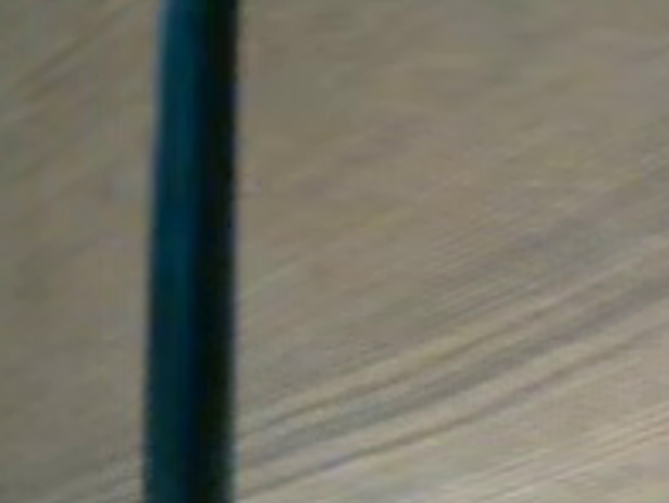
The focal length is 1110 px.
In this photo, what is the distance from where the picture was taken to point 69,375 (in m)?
0.423

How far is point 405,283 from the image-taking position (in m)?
0.356

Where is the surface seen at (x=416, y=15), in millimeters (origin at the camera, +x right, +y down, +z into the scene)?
(24, -71, 334)

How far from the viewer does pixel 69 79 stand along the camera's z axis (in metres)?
0.392

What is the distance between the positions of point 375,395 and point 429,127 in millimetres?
91

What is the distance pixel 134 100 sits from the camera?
0.381 metres

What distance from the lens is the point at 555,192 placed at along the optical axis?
330mm

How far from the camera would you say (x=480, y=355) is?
1.152 feet

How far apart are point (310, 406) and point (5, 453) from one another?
5.76 inches

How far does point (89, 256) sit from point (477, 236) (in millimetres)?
148

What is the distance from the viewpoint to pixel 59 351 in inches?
16.60

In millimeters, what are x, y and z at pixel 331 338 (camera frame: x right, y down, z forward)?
(-2, 28, 371)

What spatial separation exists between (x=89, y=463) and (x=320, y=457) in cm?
10.2

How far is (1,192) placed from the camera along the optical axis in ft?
1.368

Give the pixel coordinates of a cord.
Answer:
[191,86]
